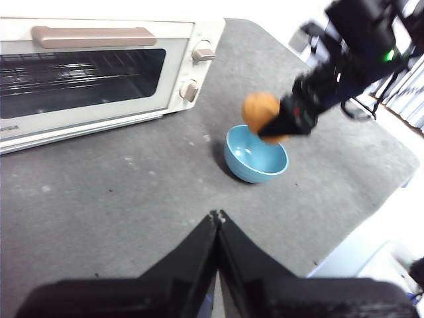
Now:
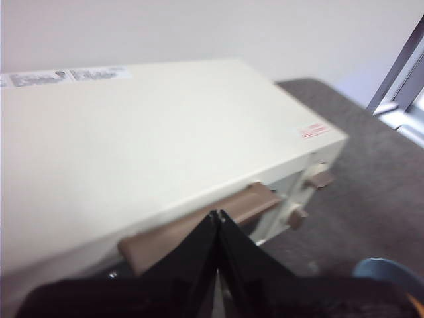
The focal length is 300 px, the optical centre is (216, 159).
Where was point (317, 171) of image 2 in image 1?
[202, 47]
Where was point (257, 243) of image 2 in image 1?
[162, 112]
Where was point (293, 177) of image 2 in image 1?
[181, 44]
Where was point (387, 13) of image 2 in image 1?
out of view
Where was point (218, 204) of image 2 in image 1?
[109, 31]
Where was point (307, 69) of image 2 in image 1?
[240, 10]
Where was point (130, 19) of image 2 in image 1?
out of view
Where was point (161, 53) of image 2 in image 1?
out of view
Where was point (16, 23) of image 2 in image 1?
out of view
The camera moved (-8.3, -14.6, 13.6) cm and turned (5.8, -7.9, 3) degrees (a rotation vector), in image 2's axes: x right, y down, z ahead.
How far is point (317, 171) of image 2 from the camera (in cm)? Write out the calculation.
Same point in image 1: (202, 47)
Lens distortion: small
Corrected for the turn = (202, 47) rotated by (-5.8, 7.9, -3) degrees = (238, 80)
Disparity in y = 80 - 171 = -91 px
Pixels from centre = 80 - 159 = -79 px
Depth = (focal length × move down - pixels from centre × move ahead) / disparity = (300 × (-14.6) - (-79) × 13.6) / (-91) = (-4380 - (-1074.4)) / (-91) = -3305.6 / (-91) = 36.3 cm
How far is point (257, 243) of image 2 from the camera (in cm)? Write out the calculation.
Same point in image 1: (162, 112)
Lens distortion: small
Corrected for the turn = (162, 112) rotated by (-5.8, 7.9, -3) degrees = (203, 145)
Disparity in y = 145 - 243 = -98 px
Pixels from centre = 145 - 159 = -14 px
Depth = (focal length × move down - pixels from centre × move ahead) / disparity = (300 × (-14.6) - (-14) × 13.6) / (-98) = (-4380 - (-190.4)) / (-98) = -4189.6 / (-98) = 42.8 cm
